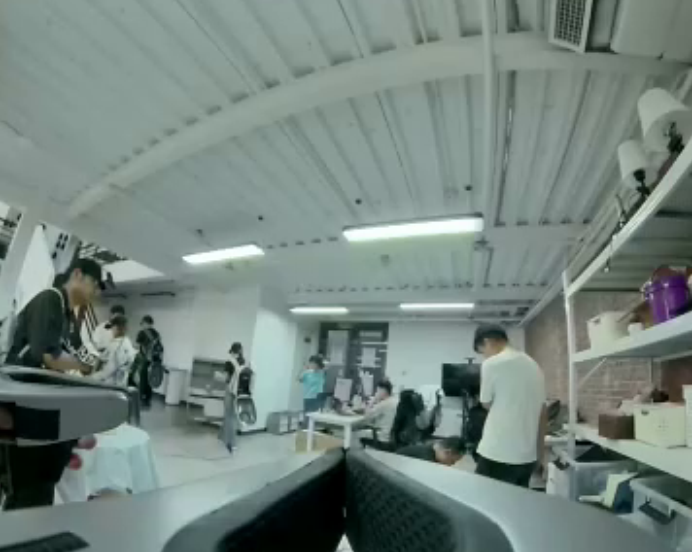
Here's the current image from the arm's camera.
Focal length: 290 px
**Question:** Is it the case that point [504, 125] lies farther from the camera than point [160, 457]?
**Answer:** Nope

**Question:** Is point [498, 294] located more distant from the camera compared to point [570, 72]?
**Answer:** Yep

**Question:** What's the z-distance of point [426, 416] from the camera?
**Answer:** 3.54 m from the camera.

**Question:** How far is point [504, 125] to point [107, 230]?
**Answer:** Roughly 4.89 m in a straight line.

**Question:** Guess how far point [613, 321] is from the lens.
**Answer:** Approximately 1.09 m.

